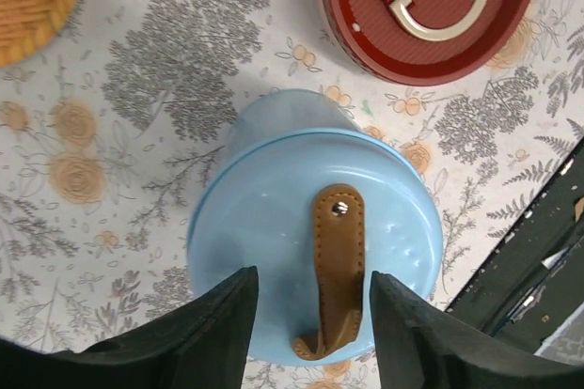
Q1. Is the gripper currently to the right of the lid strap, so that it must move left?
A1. No

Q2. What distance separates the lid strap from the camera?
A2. 14.2 cm

